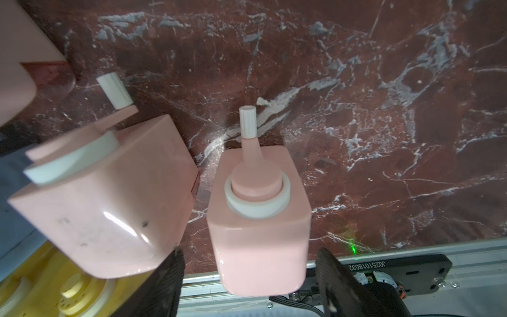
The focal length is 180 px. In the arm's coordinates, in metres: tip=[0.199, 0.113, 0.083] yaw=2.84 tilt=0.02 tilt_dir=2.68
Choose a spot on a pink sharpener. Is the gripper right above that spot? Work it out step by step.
Pink sharpener: pixel (260, 219)
Where the gripper would land: (250, 257)
Error right in the picture ≈ 0.004 m
Error up in the picture ≈ 0.024 m
Picture right, in the arm's axes = (cos(yaw), sin(yaw)) = (cos(2.84), sin(2.84)) = (-0.955, 0.297)
Picture up, in the arm's axes = (-sin(yaw), cos(yaw)) = (-0.297, -0.955)
Move = error right × picture right + error up × picture up = 0.004 × (-0.955, 0.297) + 0.024 × (-0.297, -0.955) = (-0.011, -0.022) m
Target = tip + move = (0.199, 0.113) + (-0.011, -0.022) = (0.188, 0.091) m
Distance to move = √((-0.011)² + (-0.022)²) = 0.025 m
Lined up (within 0.02 m)? 0.025 ≥ 0.02, so no
